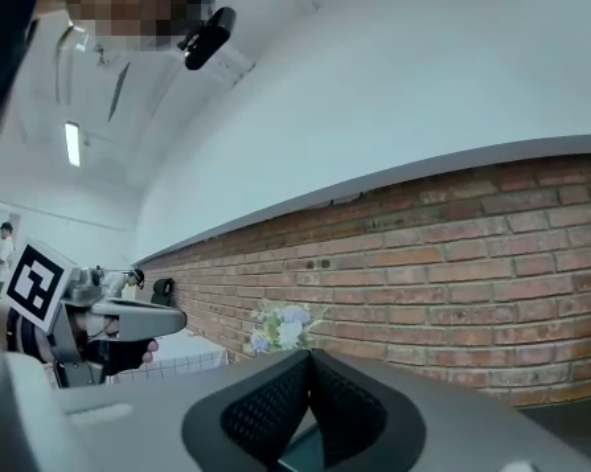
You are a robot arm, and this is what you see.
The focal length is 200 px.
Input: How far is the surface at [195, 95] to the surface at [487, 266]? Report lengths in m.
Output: Approx. 2.798 m.
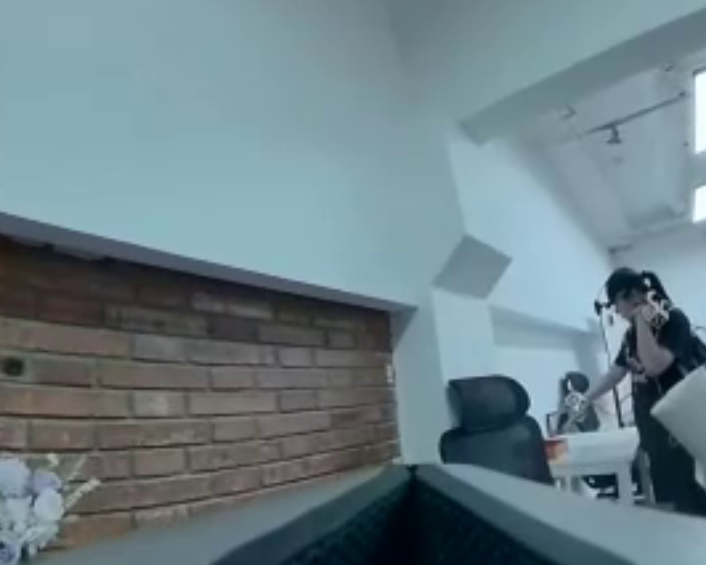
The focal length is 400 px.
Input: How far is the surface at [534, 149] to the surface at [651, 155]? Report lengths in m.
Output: Approx. 1.371 m.
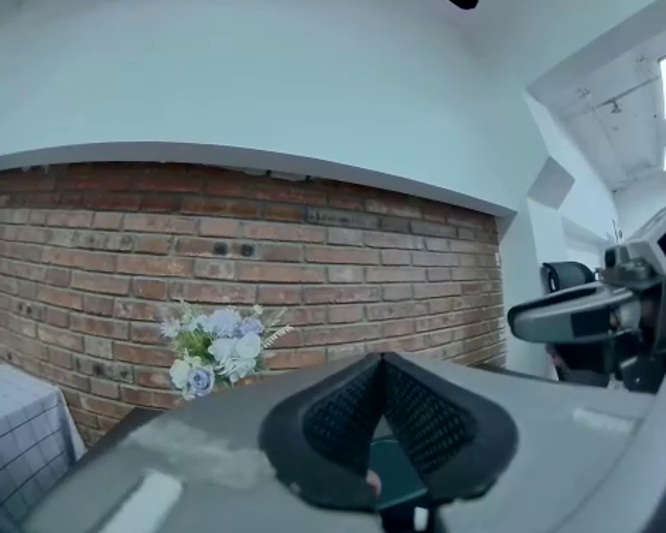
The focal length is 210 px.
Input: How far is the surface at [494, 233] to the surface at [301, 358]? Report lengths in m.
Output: Approx. 0.960 m.
